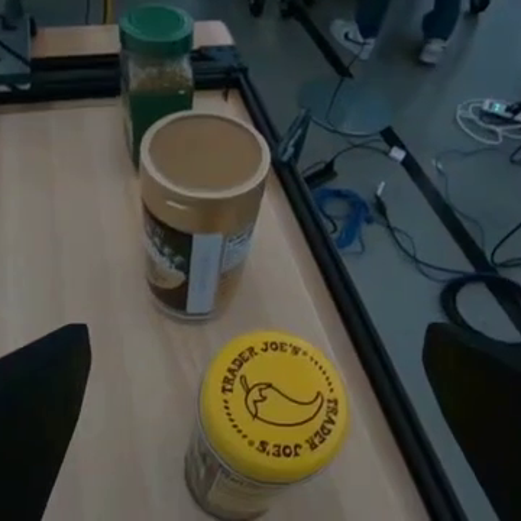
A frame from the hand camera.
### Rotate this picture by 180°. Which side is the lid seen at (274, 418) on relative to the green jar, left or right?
left

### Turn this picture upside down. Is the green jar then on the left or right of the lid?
right

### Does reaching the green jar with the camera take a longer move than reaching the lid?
yes

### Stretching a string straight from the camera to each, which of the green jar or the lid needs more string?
the green jar

